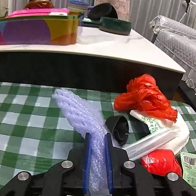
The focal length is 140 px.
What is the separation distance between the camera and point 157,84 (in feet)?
1.126

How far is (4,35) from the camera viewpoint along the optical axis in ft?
0.936

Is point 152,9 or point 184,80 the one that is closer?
point 184,80

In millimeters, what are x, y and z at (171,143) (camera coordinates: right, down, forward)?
(132, 81, 221)

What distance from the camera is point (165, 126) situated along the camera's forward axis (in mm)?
234

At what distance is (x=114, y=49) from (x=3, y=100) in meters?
0.298

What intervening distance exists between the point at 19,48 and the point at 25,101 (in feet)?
0.419

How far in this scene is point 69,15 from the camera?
281 mm

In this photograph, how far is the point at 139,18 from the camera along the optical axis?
1.847 metres

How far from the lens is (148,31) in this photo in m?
1.966

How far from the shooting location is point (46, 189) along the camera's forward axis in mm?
56

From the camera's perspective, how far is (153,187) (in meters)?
0.057

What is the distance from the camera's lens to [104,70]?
0.319 m

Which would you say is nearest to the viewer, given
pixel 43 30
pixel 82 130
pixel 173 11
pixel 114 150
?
pixel 114 150

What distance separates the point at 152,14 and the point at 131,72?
81.05 inches

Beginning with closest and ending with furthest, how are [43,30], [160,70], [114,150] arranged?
[114,150] < [43,30] < [160,70]

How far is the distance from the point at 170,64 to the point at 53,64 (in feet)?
0.973

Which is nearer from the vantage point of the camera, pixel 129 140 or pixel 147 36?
pixel 129 140

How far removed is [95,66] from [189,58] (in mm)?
979

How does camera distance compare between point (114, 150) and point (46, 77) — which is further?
point (46, 77)

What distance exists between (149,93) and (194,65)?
0.898 metres

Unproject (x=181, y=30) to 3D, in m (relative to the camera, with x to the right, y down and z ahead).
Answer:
(1.051, -0.861, 1.434)

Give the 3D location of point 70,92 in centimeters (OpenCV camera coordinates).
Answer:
(-3.5, -0.7, 17.8)
